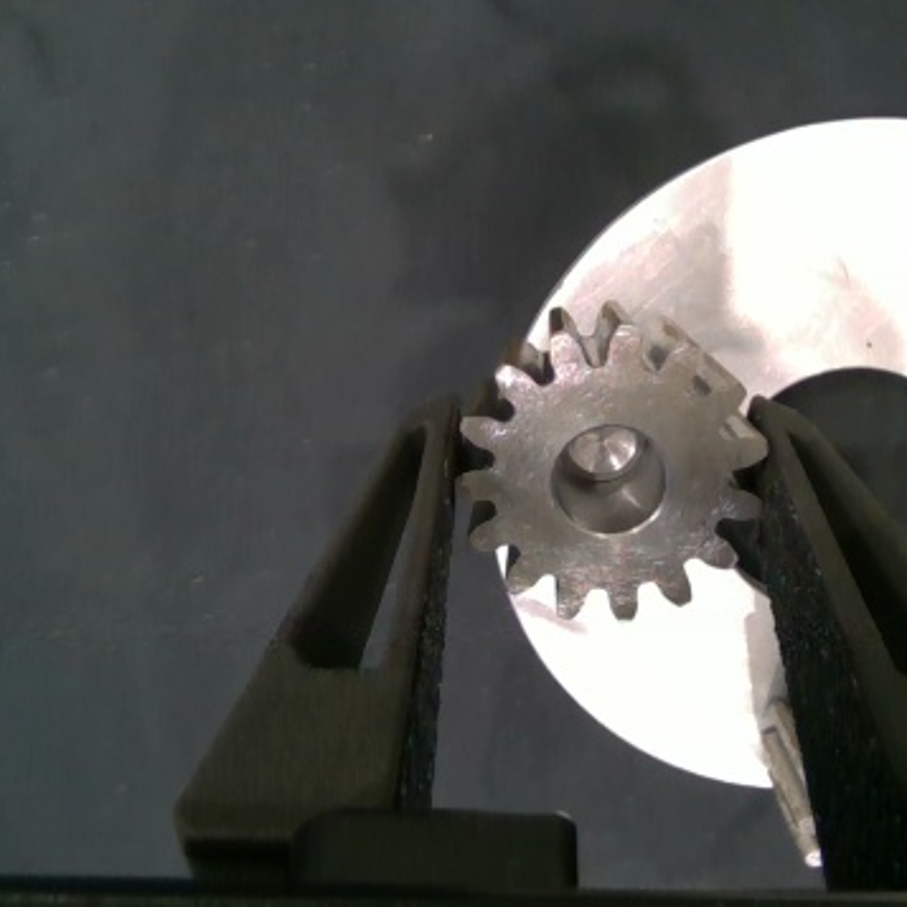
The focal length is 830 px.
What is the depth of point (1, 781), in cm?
18.1
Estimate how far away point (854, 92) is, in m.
0.146
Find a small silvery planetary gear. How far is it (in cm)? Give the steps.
Pixel: (659, 453)
Endpoints: (508, 588), (707, 359)
Span in the image = √((707 − 508)² + (588 − 359)²) = 303 px
True span ≈ 4.2 cm
Distance = focal length × true span / span in the image = 830 × 4.2 / 303 = 11.5 cm
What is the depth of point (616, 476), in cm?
12.4
